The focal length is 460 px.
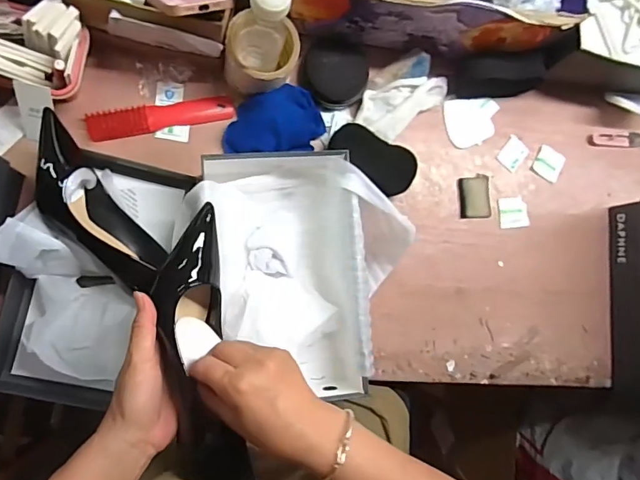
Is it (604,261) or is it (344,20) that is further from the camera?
(604,261)

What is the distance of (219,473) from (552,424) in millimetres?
800

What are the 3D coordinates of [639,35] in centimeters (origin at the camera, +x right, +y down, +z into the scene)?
(48.7, -31.3, 76.9)

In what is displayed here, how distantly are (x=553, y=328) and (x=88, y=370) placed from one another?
649 millimetres

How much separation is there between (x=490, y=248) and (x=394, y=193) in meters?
0.173

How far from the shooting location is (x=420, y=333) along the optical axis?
66.6 cm

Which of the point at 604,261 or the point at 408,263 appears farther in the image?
the point at 604,261

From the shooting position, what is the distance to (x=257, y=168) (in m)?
0.579

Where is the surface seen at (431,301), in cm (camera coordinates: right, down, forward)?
(15.8, 8.9, 67.4)

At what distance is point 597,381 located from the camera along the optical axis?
28.44 inches

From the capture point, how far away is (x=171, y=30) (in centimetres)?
53.8

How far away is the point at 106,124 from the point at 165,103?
82 mm

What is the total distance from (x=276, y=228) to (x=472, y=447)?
0.835 meters

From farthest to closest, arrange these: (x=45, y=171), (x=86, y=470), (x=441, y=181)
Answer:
(x=441, y=181)
(x=45, y=171)
(x=86, y=470)

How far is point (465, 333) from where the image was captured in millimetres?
678

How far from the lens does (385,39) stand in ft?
2.124

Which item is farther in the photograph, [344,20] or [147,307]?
[344,20]

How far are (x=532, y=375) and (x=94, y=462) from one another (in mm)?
606

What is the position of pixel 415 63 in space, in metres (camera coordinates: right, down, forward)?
(0.129, -0.242, 0.657)

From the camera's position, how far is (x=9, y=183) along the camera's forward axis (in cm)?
50.9

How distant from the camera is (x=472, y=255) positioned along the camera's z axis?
698mm

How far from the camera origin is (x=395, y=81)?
0.656 metres

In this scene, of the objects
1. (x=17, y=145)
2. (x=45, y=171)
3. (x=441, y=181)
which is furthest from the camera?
(x=441, y=181)
